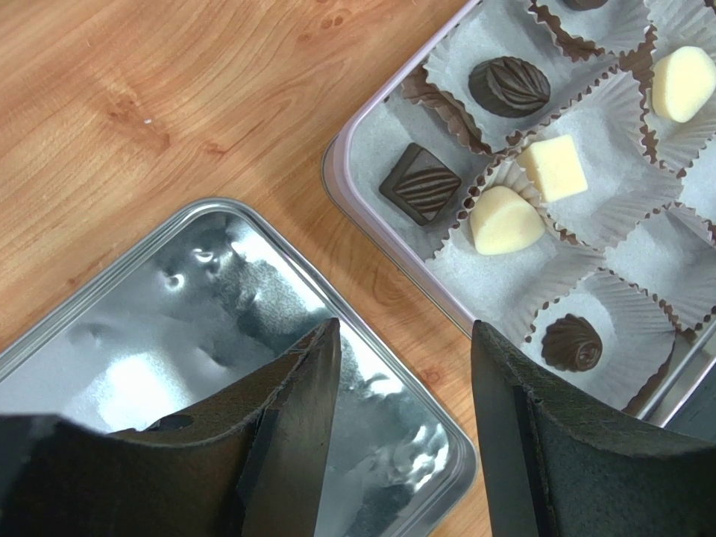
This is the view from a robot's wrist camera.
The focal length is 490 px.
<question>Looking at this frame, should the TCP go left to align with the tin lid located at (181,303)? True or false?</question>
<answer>True</answer>
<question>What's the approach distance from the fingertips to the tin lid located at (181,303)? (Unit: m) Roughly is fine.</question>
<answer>0.04 metres</answer>
